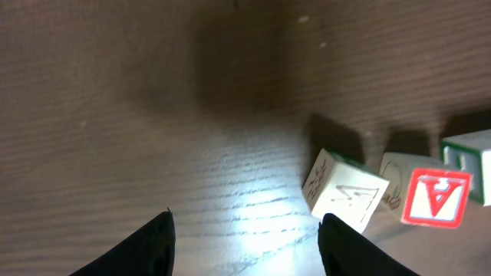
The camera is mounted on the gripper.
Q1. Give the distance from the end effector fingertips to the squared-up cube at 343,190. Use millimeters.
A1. 56

